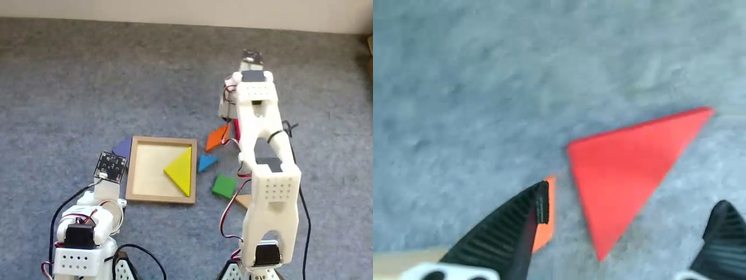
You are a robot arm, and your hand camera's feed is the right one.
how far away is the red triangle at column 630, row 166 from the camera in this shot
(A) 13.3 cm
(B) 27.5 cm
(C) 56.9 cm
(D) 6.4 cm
(A) 13.3 cm
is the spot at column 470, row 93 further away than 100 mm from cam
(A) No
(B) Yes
(B) Yes
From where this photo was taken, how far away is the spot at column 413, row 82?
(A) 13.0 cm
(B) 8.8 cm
(A) 13.0 cm
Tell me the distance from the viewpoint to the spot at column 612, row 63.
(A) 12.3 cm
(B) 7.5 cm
(A) 12.3 cm
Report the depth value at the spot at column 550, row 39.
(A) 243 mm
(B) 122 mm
(B) 122 mm
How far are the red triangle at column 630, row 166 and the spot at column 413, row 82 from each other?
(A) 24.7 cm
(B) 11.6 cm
(B) 11.6 cm
